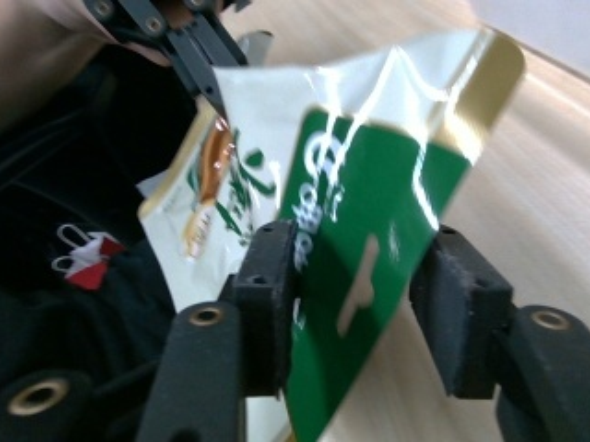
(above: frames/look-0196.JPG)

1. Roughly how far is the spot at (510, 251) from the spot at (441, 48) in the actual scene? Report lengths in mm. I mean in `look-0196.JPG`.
102 millimetres.
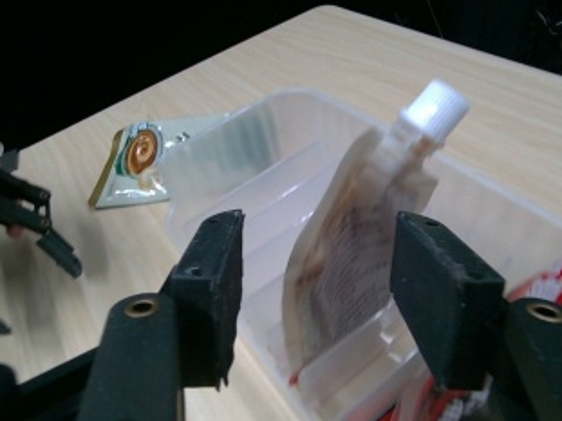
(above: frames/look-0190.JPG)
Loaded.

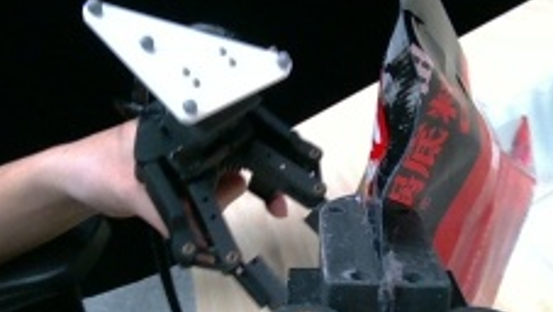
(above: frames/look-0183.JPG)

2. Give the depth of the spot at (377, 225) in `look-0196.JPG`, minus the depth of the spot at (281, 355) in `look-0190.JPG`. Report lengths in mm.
-119 millimetres.
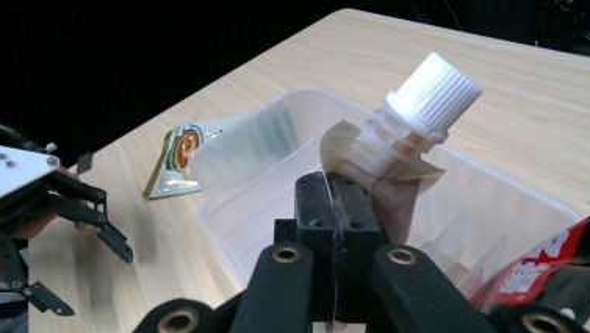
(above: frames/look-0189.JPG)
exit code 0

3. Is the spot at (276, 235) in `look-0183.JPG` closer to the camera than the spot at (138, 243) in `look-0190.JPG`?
No.
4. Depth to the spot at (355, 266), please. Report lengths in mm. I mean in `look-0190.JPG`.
171 millimetres.
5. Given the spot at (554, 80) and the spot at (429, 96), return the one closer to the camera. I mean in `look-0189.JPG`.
The spot at (429, 96).
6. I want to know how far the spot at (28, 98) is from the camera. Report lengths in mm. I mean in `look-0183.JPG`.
1072 millimetres.
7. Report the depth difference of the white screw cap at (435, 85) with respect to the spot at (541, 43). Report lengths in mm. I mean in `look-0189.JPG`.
-1223 millimetres.
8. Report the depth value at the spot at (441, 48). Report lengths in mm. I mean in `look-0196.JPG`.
78 millimetres.
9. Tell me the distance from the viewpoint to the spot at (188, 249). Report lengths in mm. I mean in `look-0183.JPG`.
263 millimetres.
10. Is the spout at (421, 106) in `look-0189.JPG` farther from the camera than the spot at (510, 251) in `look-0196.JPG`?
No.
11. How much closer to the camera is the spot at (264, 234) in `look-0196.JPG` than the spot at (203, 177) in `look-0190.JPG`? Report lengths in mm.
203 millimetres.
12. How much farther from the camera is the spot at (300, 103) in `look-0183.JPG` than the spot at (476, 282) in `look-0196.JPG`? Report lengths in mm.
1064 millimetres.
